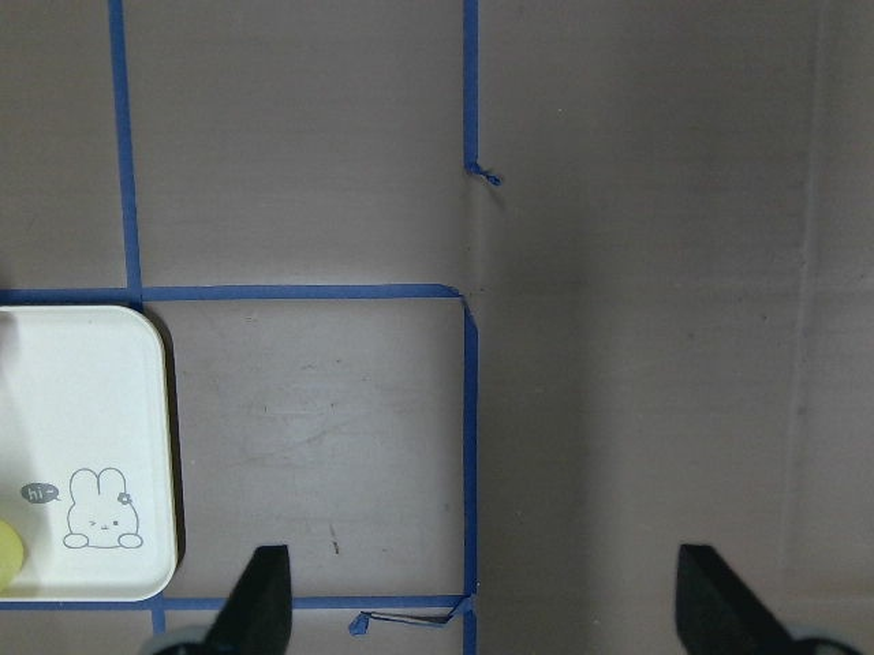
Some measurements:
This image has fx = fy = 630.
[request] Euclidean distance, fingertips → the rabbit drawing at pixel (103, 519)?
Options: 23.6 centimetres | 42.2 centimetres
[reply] 42.2 centimetres
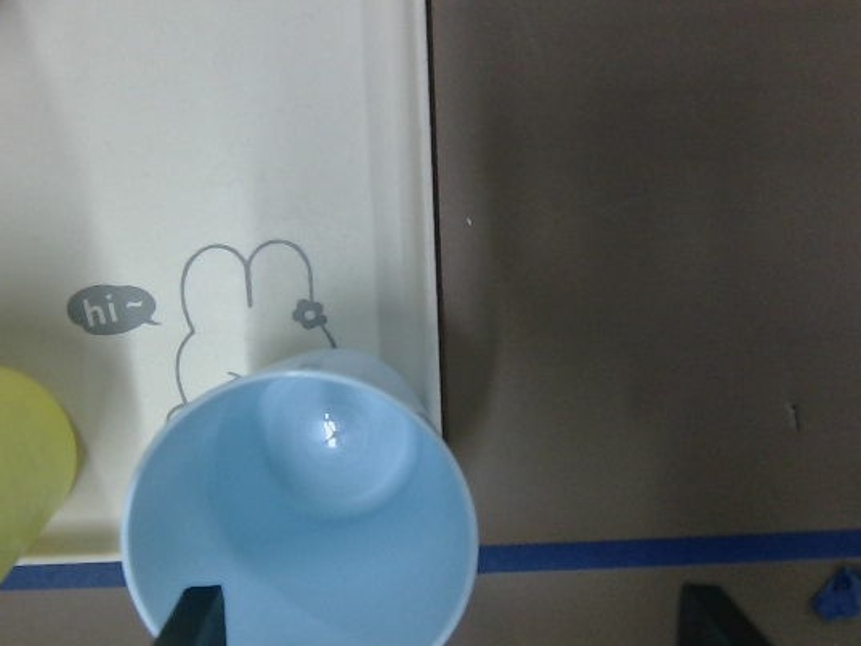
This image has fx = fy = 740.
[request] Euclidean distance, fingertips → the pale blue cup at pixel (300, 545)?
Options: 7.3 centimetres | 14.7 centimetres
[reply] 7.3 centimetres
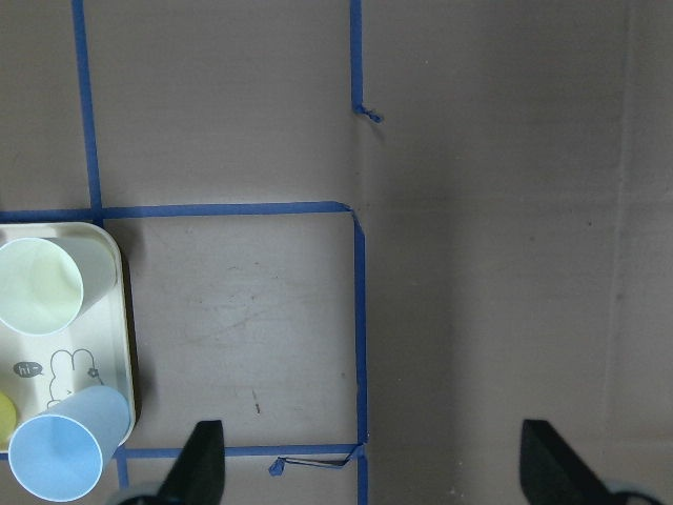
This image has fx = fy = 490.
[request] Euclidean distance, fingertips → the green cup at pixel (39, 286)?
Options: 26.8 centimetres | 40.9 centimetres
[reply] 40.9 centimetres
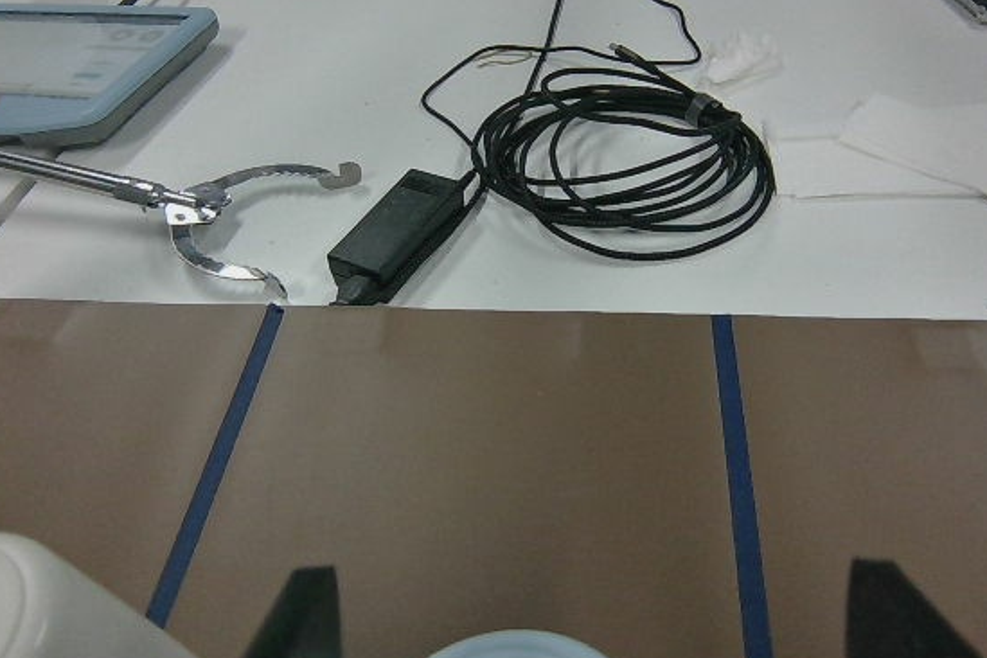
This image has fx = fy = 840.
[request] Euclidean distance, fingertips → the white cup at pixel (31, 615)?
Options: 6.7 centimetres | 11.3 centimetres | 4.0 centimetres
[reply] 11.3 centimetres
